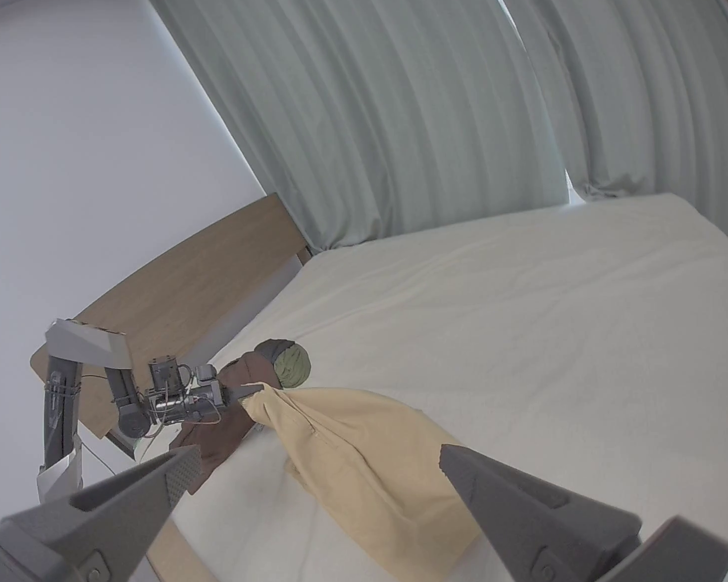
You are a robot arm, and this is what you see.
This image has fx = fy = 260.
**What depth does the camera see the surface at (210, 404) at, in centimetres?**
It's 38.2 cm away.

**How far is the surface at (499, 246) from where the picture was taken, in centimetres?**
Approximately 88.0 cm.

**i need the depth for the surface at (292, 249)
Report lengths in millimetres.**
I'd say 1534 mm.

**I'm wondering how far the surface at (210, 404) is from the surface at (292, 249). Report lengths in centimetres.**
Just about 125.1 cm.

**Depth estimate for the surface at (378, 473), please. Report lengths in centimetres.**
Depth: 33.0 cm.

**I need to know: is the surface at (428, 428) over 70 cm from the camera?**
no

